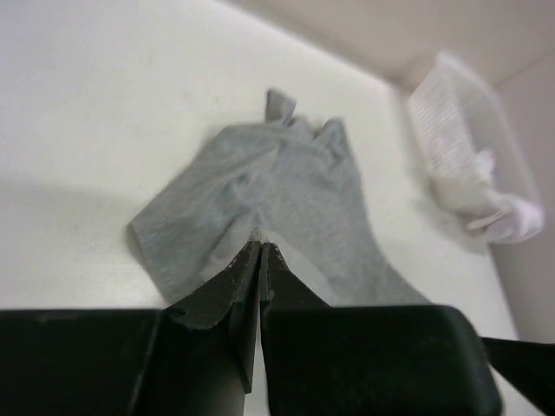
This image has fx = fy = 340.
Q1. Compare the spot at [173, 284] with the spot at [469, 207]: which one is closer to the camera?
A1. spot at [173, 284]

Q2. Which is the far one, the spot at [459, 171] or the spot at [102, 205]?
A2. spot at [459, 171]

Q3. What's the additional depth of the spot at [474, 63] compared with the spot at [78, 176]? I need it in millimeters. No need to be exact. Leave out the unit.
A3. 420

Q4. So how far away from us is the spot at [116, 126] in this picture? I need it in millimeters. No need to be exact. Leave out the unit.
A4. 361

